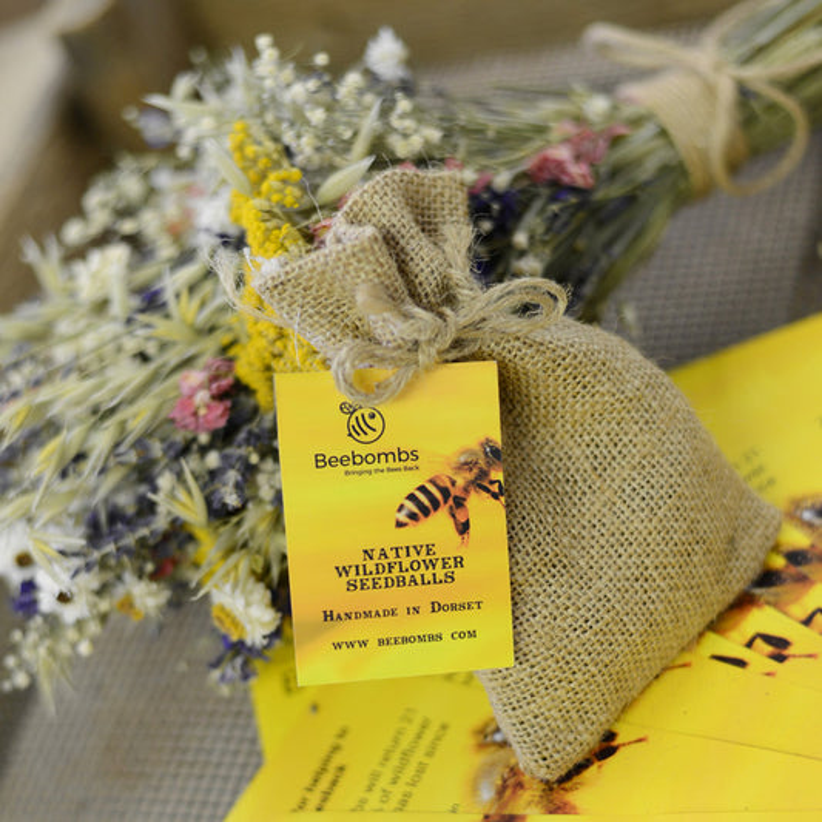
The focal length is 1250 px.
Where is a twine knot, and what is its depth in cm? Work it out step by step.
Position in the image: (437, 330)
Endpoints: (332, 367), (563, 290)
Apparent size = sqrt((563 - 332)**2 + (367 - 290)**2) = 243 px
Actual size ~ 5.5 cm
Depth = focal length * actual size / apparent size = 1250 * 5.5 / 243 = 28.3 cm
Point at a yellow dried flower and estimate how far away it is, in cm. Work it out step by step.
Position in the image: (266, 244)
Endpoints: (247, 124), (272, 407)
Apparent size = sqrt((272 - 247)**2 + (407 - 124)**2) = 284 px
Actual size ~ 7.2 cm
Depth = focal length * actual size / apparent size = 1250 * 7.2 / 284 = 31.7 cm
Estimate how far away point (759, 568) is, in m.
0.332
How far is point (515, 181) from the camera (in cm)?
38.0
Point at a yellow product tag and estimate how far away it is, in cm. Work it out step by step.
Position in the image: (395, 526)
Endpoints: (383, 372), (401, 674)
Apparent size = sqrt((401 - 383)**2 + (674 - 372)**2) = 303 px
Actual size ~ 7.1 cm
Depth = focal length * actual size / apparent size = 1250 * 7.1 / 303 = 29.3 cm
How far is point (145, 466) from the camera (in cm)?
34.7
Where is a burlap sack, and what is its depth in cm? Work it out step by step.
Position in the image: (566, 458)
Endpoints: (367, 185), (668, 662)
Apparent size = sqrt((668 - 367)**2 + (662 - 185)**2) = 564 px
Actual size ~ 13.7 cm
Depth = focal length * actual size / apparent size = 1250 * 13.7 / 564 = 30.4 cm
